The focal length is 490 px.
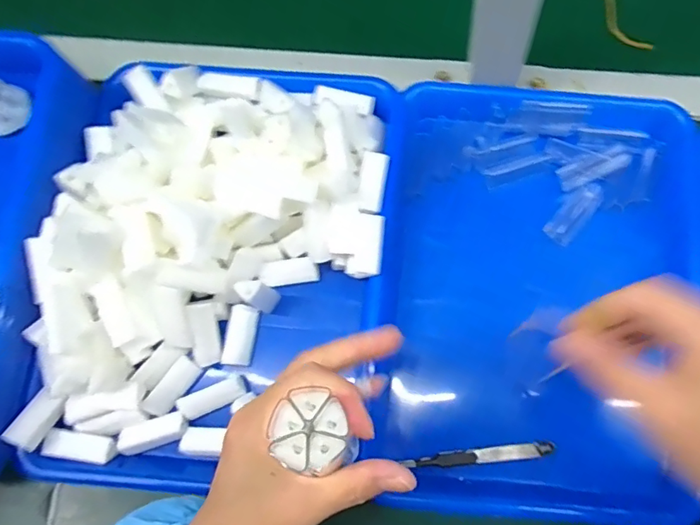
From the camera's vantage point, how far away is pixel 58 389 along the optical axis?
0.357 metres

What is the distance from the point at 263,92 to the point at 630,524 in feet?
1.405

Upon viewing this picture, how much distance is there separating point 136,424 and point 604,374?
0.327m

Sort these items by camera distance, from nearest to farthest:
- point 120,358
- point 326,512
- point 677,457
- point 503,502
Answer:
point 677,457, point 326,512, point 503,502, point 120,358

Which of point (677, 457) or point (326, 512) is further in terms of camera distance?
point (326, 512)

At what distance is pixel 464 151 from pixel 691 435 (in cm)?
27.4

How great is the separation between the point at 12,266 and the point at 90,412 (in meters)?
0.114

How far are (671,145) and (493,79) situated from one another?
15.8cm

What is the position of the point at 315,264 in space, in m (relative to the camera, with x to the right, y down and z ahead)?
(-0.023, 0.002, 0.391)

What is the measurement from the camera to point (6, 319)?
392mm

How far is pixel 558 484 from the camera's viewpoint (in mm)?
327

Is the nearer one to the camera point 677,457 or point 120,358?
point 677,457

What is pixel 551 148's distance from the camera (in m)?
0.397

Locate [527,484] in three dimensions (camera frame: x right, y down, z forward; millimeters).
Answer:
(130, 163, 332)

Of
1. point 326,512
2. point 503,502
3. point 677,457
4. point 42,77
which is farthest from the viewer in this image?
point 42,77

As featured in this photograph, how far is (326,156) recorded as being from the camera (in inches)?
15.21

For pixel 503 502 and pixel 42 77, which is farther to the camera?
pixel 42 77

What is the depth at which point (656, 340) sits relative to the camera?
0.740 ft

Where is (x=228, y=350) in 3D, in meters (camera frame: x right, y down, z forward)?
(-0.089, 0.069, 0.393)

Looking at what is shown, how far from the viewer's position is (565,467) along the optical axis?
0.331 metres

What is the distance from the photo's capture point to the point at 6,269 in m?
0.381

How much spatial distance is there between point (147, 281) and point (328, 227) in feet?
0.419

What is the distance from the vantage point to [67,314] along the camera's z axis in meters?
0.354
